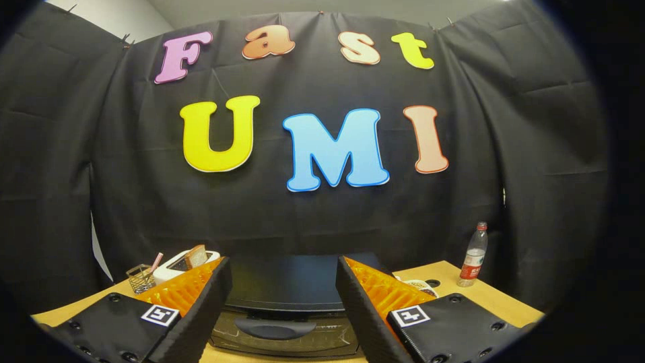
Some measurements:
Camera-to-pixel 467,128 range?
Roughly 79.6 cm
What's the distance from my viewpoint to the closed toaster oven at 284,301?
Roughly 27.0 cm
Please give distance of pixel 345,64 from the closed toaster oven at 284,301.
Roughly 92.5 cm
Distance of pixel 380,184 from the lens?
Roughly 75.7 cm
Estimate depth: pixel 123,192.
Roughly 63.1 cm
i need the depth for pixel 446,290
Roughly 48.1 cm
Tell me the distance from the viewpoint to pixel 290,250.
Roughly 71.1 cm
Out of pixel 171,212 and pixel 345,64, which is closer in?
Pixel 171,212
